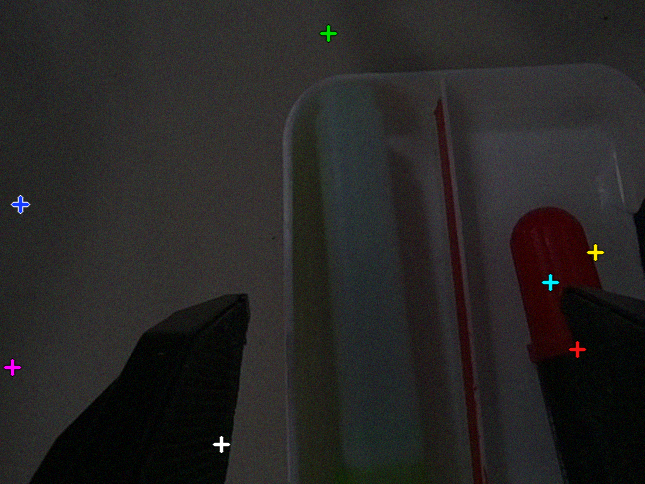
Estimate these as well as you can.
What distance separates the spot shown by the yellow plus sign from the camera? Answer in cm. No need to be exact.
About 13 cm.
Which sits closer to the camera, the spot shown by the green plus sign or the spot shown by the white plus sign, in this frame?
The spot shown by the white plus sign.
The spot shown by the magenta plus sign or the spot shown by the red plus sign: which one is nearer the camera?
Closer: the spot shown by the red plus sign
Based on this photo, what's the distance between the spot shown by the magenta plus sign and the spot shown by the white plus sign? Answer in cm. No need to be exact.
About 8 cm.
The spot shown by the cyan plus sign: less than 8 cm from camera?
No.
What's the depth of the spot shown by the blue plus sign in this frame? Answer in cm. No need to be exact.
Roughly 15 cm from the viewpoint.
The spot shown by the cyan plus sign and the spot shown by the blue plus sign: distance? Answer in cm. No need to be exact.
~13 cm
